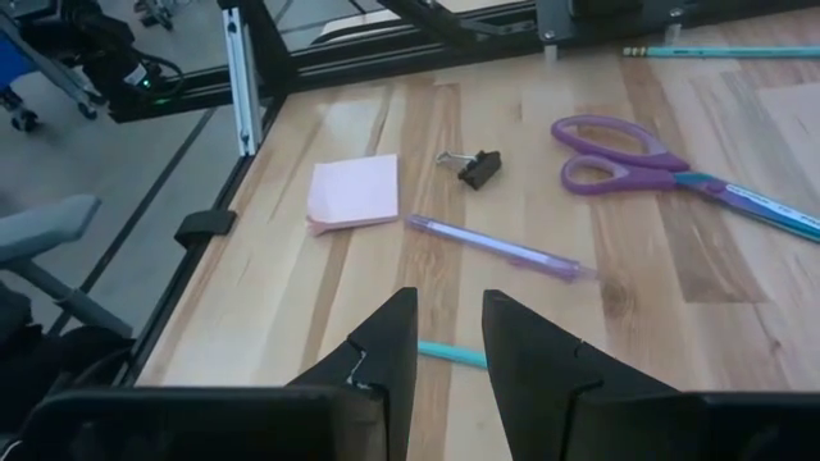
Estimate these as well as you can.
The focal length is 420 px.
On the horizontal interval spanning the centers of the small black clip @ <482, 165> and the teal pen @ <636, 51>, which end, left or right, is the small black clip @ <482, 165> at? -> left
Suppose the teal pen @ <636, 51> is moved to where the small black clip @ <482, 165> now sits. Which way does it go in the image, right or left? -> left
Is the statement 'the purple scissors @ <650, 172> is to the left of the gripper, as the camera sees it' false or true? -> false
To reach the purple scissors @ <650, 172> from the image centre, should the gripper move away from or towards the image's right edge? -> towards
